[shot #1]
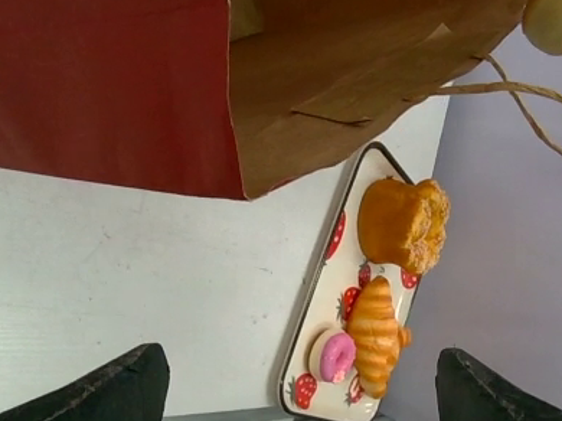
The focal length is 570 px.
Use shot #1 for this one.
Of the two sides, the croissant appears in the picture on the right.
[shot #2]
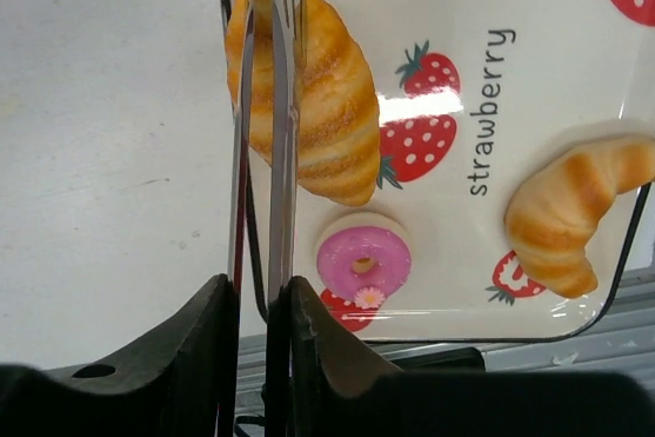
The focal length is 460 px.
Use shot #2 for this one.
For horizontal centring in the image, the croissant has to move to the left.
